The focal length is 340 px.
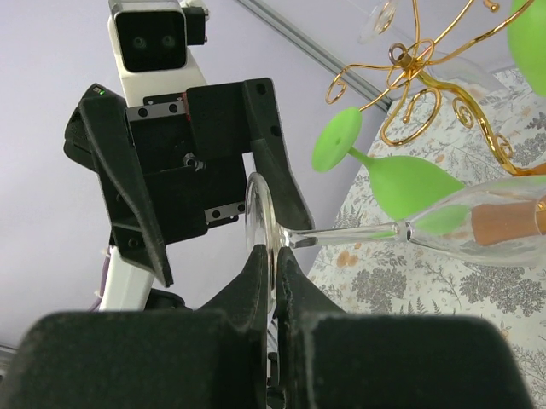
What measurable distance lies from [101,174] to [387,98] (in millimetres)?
970

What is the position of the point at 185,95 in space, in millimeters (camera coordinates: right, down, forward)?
(-60, -75, 221)

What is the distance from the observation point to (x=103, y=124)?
7.37 inches

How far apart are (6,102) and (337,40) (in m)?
0.784

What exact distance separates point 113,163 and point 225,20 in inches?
31.75

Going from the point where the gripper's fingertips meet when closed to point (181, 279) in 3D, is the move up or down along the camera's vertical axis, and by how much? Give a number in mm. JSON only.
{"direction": "down", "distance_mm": 173}

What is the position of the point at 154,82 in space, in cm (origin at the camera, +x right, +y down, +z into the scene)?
(-8.3, -8.6, 22.7)

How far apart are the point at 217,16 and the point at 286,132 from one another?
34.1cm

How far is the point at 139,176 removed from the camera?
0.183 meters

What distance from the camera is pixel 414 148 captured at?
31.03 inches

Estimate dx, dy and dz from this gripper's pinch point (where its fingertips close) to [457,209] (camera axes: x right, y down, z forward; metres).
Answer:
(0.100, -0.018, 0.032)

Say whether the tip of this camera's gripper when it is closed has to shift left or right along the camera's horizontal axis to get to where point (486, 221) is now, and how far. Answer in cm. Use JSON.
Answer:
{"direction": "right", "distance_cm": 11.5}

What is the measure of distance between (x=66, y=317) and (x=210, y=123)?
208mm

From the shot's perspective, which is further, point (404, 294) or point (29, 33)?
point (29, 33)

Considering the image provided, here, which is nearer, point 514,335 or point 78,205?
point 514,335

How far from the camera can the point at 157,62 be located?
224 mm

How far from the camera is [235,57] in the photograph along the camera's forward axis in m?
0.865

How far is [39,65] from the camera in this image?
2.395 feet

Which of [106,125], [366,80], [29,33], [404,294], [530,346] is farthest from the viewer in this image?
[366,80]

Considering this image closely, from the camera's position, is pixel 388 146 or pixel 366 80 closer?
pixel 388 146

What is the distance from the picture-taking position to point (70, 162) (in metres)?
0.775

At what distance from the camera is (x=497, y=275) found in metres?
0.487

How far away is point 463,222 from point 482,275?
40.4 cm

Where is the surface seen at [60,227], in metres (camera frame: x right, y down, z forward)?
(-0.510, 0.046, 0.785)

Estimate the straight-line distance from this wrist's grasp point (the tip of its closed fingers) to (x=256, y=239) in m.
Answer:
0.019

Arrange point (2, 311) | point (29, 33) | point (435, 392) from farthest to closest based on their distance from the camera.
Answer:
point (2, 311)
point (29, 33)
point (435, 392)

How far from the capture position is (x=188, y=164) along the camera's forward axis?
0.765 feet
